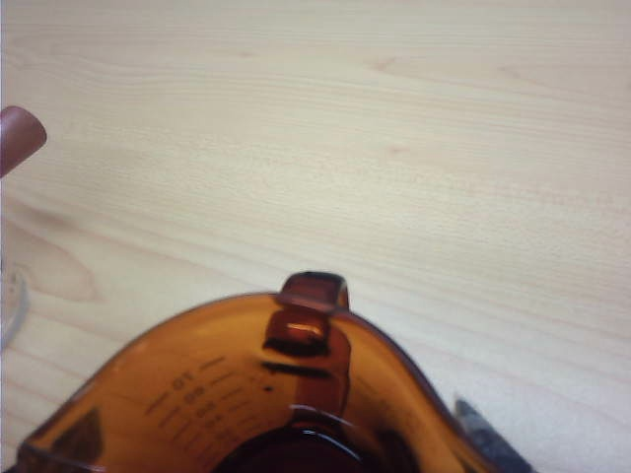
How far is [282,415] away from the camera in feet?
0.33

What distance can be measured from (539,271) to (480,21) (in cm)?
20.6

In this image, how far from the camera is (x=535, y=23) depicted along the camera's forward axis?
0.28 m

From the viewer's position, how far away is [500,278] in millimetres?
152

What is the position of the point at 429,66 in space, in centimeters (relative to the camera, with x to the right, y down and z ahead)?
(6.2, -9.6, 25.7)

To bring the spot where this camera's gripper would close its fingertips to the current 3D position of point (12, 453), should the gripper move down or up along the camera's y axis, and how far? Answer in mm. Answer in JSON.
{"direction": "down", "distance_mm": 26}

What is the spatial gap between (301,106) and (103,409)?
7.81 inches

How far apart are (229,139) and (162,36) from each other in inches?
6.22

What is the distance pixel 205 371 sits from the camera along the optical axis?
0.08m

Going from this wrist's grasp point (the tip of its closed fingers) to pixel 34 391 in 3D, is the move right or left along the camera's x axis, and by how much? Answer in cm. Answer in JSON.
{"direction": "left", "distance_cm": 8.2}

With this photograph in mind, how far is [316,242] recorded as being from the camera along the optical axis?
17.3 centimetres

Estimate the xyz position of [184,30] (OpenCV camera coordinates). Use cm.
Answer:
(-10.2, -15.3, 33.6)

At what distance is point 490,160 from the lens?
0.20 meters

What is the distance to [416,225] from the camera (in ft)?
0.57

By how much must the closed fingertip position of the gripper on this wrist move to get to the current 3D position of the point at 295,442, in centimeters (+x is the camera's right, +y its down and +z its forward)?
(0.3, 1.1, 0.9)

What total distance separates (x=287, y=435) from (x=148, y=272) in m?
0.10

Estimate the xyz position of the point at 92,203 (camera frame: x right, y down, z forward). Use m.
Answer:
(-0.104, -0.014, 0.205)

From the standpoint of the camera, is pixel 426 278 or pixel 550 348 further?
pixel 426 278

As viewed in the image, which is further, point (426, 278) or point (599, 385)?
point (426, 278)

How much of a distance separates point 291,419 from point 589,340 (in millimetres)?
93

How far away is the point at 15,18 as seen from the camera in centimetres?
40.7

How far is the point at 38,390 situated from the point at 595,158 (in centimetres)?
22.4

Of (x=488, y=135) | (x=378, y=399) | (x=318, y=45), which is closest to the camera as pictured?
(x=378, y=399)

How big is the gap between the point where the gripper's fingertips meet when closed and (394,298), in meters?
0.07

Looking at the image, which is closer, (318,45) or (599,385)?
(599,385)

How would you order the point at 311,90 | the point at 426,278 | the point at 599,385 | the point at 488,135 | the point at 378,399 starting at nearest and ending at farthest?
the point at 378,399
the point at 599,385
the point at 426,278
the point at 488,135
the point at 311,90

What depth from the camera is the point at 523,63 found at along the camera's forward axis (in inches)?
9.75
